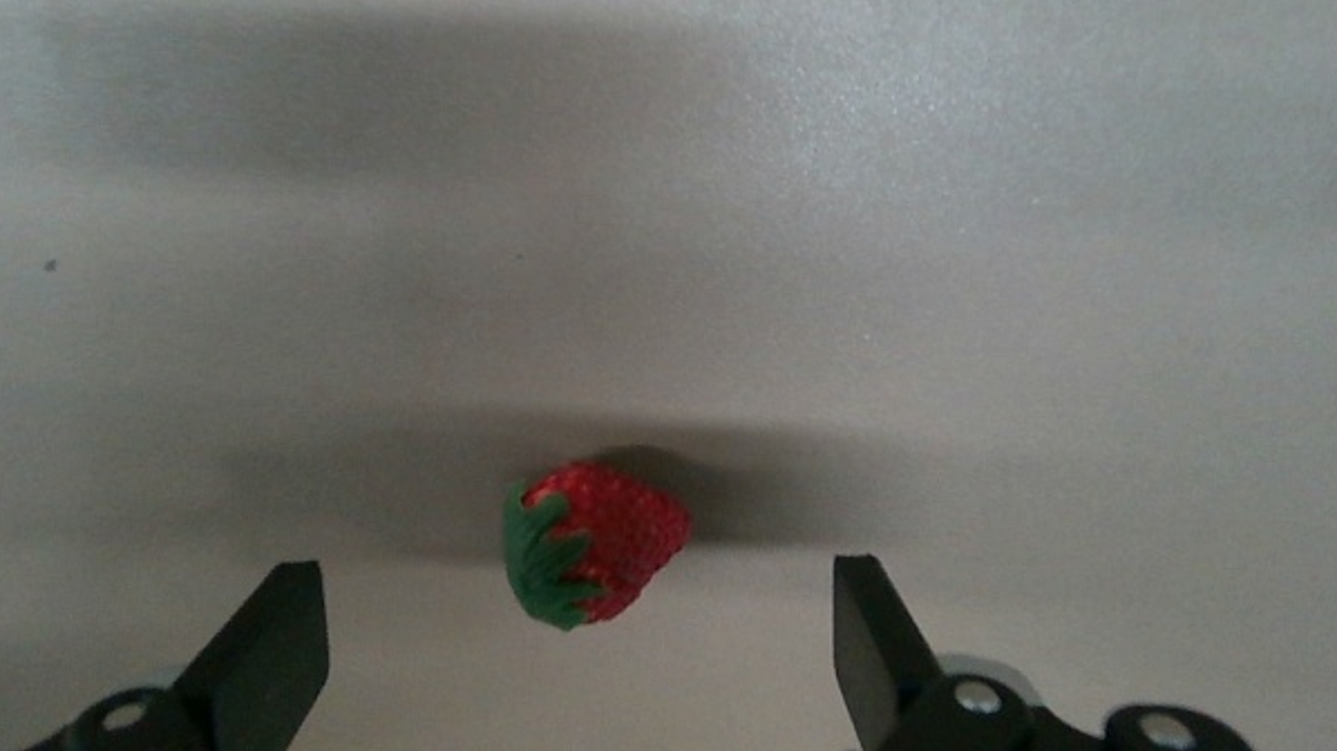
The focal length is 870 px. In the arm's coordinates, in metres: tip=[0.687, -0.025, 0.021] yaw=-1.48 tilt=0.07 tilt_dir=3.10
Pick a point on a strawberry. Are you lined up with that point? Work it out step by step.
Strawberry: at (591, 535)
Spot straight below the gripper: (583, 562)
Error right in the image: about 0.001 m
Error up in the image: about 0.004 m
Image right, in the arm's axes = (cos(yaw), sin(yaw)) = (cos(-1.48), sin(-1.48)) = (0.091, -0.996)
Image up, in the arm's axes = (-sin(yaw), cos(yaw)) = (0.996, 0.091)
Move = error right * image right + error up * image up = 0.001 * (0.091, -0.996) + 0.004 * (0.996, 0.091) = (0.004, -0.001) m
Goal = tip + move = (0.687, -0.025) + (0.004, -0.001) = (0.691, -0.026) m
Distance to move = sqrt(0.004^2 + (-0.001)^2) = 0.004 m
Lined up (within 0.02 m)? 0.004 < 0.02, so yes
